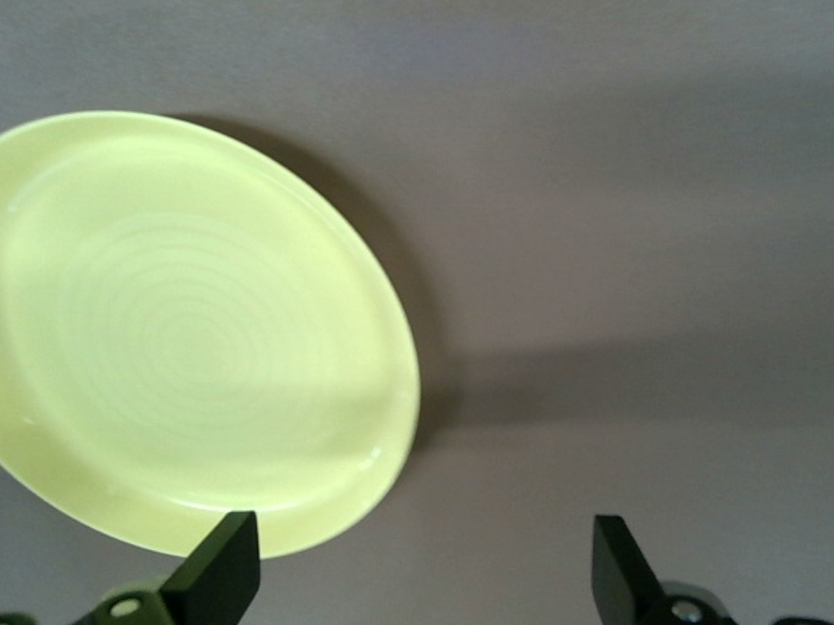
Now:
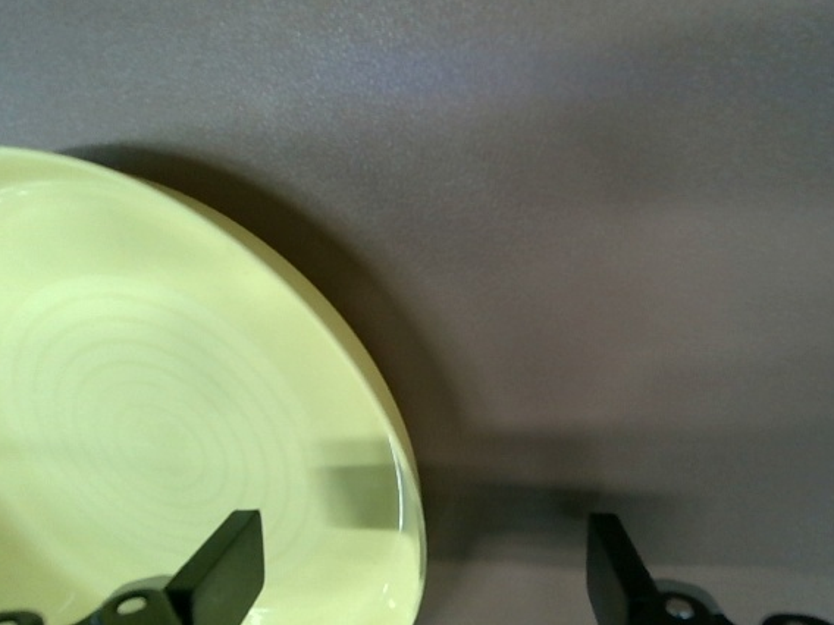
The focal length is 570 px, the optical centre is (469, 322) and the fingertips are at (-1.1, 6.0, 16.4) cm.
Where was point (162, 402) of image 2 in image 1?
[204, 313]
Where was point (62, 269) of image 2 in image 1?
[135, 206]
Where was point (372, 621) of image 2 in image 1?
[355, 486]
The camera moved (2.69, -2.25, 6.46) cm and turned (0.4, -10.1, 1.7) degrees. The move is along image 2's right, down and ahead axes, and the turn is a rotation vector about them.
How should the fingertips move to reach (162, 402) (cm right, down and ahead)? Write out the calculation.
Match in image 1: (204, 313)
Lens distortion: small
Corrected for the turn = (204, 313) rotated by (-0.4, 10.1, -1.7) degrees = (318, 323)
Disparity in x = 318 - 162 = 156 px
Pixels from centre = 318 - 469 = -151 px
Depth = (focal length · move right - pixels from centre · move ahead) / disparity = (570 · 2.69 - (-151) · 6.46) / 156 = (1533.3 - (-975.46)) / 156 = 2508.76 / 156 = 16.1 cm
Right of the camera = (x - centre x) · depth / focal length = (162 - 469) · 16.1 / 570 = -8.7 cm
Down from the camera = (y - centre y) · depth / focal length = (402 - 322) · 16.1 / 570 = 2.3 cm
From the fingertips = (right, down, depth) - fingertips = (-8.7, 2.3, 16.1) - (-1.1, 6.0, 16.4) = (-7.6, -3.7, -0.3) cm
Between the fingers? no
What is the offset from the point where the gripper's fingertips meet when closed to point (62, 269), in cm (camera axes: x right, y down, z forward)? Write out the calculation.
Match in image 1: (135, 206)
Lens distortion: small
Corrected for the turn = (135, 206) rotated by (-0.4, 10.1, -1.7) degrees = (256, 227)
Disparity in x = 256 - 62 = 194 px
Pixels from centre = 256 - 469 = -213 px
Depth = (focal length · move right - pixels from centre · move ahead) / disparity = (570 · 2.69 - (-213) · 6.46) / 194 = (1533.3 - (-1375.98)) / 194 = 2909.28 / 194 = 15.0 cm
Right of the camera = (x - centre x) · depth / focal length = (62 - 469) · 15.0 / 570 = -10.7 cm
Down from the camera = (y - centre y) · depth / focal length = (269 - 322) · 15.0 / 570 = -1.4 cm
From the fingertips = (right, down, depth) - fingertips = (-10.7, -1.4, 15.0) - (-1.1, 6.0, 16.4) = (-9.6, -7.4, -1.4) cm
Between the fingers? no
